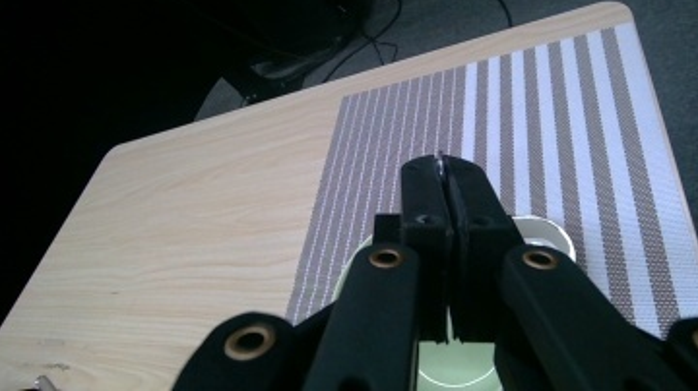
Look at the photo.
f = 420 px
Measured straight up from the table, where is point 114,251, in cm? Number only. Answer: 0
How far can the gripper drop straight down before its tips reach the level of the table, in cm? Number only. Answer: 20
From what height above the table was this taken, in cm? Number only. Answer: 29
